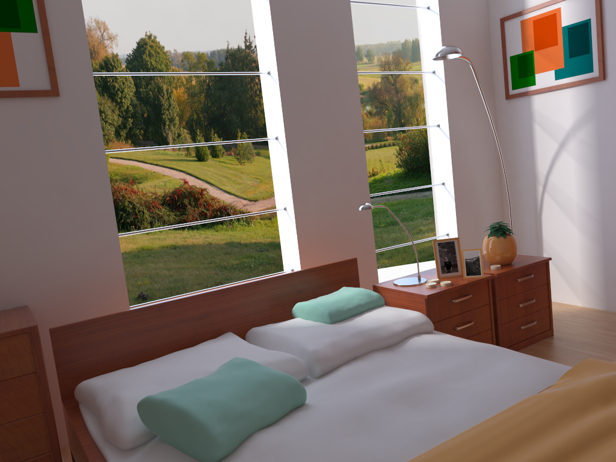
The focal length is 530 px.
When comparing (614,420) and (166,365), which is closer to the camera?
(614,420)

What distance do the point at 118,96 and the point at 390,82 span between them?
98.7 inches

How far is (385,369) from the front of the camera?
1891 mm

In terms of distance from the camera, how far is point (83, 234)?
2.24m

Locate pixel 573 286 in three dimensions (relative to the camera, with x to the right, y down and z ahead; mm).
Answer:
(1654, 346, 3322)

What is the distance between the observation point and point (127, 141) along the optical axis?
435 cm

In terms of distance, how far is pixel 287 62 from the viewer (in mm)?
2730

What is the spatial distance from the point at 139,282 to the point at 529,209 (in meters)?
3.06

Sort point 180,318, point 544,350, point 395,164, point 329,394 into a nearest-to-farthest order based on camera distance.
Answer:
point 329,394, point 180,318, point 544,350, point 395,164

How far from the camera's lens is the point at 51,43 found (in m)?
2.15

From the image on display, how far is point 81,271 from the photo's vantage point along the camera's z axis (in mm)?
2245

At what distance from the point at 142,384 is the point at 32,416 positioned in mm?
403

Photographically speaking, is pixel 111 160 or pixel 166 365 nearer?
pixel 166 365

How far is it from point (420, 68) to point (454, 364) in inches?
156

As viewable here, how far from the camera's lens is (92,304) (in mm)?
2272

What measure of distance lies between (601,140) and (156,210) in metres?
3.30

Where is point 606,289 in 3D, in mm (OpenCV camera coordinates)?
(1762, 346, 3147)

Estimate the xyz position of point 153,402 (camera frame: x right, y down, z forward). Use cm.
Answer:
(-43, 48, 148)

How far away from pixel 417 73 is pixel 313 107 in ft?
2.89

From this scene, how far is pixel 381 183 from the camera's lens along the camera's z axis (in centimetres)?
524

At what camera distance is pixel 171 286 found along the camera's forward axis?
15.1 ft

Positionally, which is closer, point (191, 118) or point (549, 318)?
point (549, 318)

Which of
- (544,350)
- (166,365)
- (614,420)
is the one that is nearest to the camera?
(614,420)
